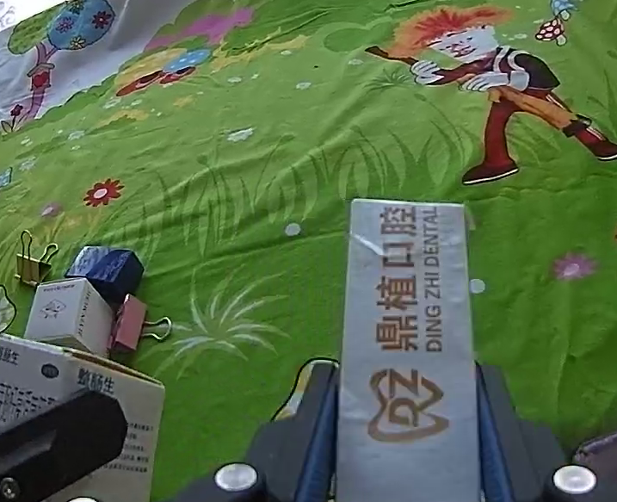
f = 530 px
Prompt: Work out how far the spot at (163, 2) is from the camera's viewpoint. (Unit: cm)
Response: Roughly 62.5 centimetres.

Prompt: Work out how far the spot at (508, 43) is from the camera's viewpoint. (Unit: cm)
Response: Roughly 43.1 centimetres.

Prompt: Work out how far the spot at (106, 388) is from the camera's viewpoint. (Unit: cm)
Response: Roughly 13.3 centimetres.

Prompt: Work out how far the spot at (514, 47) is from the camera's viewpoint. (Unit: cm)
Response: Roughly 42.4 centimetres.

